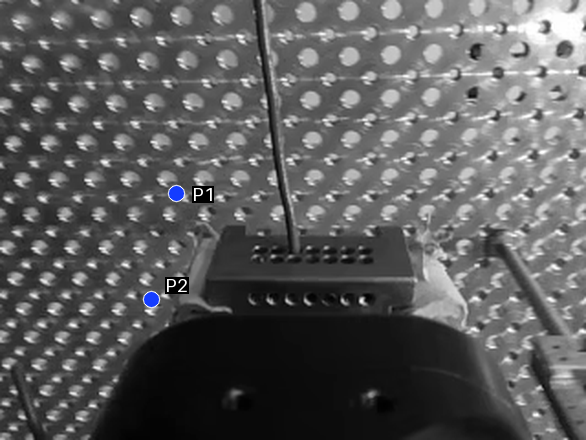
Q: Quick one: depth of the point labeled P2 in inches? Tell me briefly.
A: 12.9 inches.
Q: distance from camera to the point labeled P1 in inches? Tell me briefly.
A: Approximately 11.9 inches.
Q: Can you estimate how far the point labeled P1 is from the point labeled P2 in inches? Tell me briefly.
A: About 2.7 inches, straight-line.
